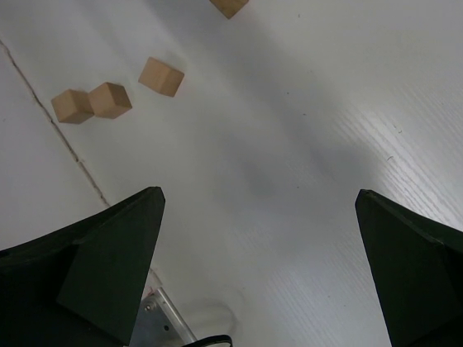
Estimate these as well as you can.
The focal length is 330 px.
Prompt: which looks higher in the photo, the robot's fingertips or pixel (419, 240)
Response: In the photo, the robot's fingertips appear higher than pixel (419, 240).

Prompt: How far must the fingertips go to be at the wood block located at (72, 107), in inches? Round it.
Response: 12 in away.

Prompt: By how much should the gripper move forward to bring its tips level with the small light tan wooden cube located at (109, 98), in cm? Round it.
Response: About 20 cm, forward only.

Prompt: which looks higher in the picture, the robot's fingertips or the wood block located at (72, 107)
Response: In the picture, the wood block located at (72, 107) appears higher than the robot's fingertips.

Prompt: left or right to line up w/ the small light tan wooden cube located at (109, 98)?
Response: Left, no doubt.

